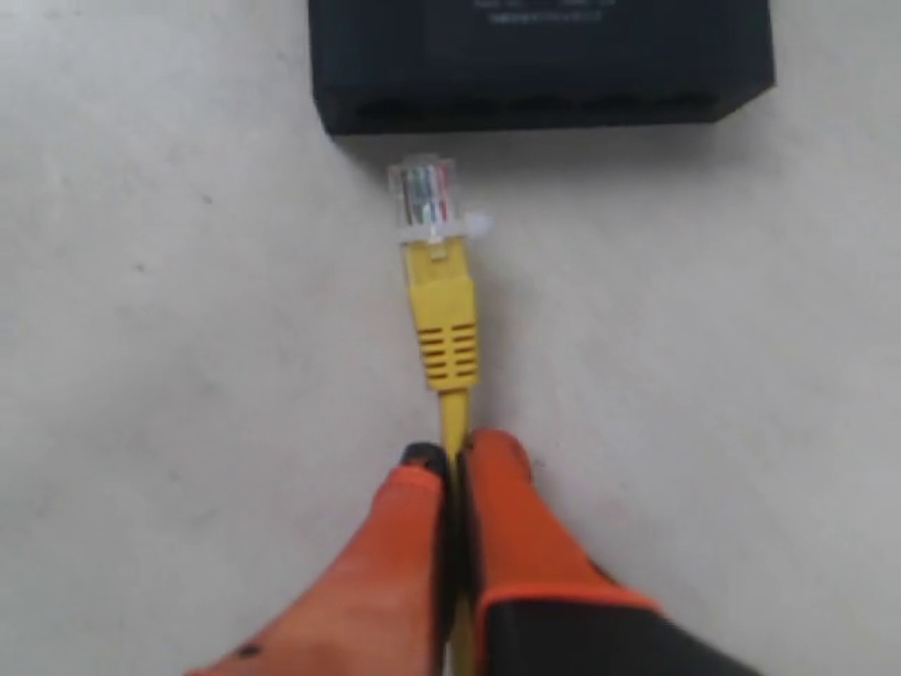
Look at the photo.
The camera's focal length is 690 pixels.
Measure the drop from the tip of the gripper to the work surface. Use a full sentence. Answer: The tool tip's height over the work surface is 2.0cm.
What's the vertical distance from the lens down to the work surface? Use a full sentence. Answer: The lens's height over the work surface is 14.1cm.
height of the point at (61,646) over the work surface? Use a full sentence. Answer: Relative to the work surface, the height of the point at (61,646) is 0.0cm.
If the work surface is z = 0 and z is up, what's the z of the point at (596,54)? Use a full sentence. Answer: The point at (596,54) is 2.5cm above the work surface.
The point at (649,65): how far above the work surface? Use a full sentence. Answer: The point at (649,65) is 2.5cm above the work surface.
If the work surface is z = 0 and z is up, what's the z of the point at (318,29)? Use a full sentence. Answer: The point at (318,29) is 2.4cm above the work surface.
